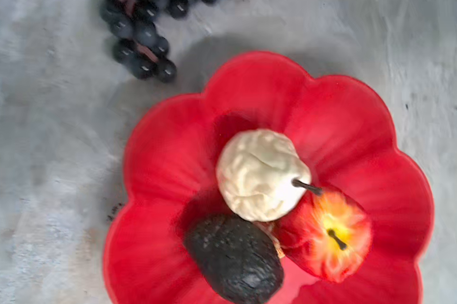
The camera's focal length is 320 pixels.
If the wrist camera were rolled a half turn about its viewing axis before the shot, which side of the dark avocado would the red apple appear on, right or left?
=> left
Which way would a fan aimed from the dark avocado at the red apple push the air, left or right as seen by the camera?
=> right
